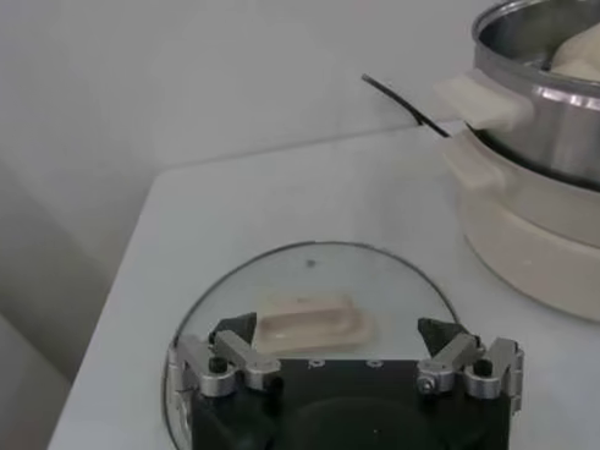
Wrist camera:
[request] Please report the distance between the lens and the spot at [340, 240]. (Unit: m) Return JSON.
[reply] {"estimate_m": 0.489}
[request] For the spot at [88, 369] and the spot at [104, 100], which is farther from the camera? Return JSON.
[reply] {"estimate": "spot at [104, 100]"}
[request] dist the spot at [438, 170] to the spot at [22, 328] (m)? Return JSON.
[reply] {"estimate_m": 0.899}
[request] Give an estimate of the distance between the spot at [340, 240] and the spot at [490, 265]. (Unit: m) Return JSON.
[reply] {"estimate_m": 0.171}
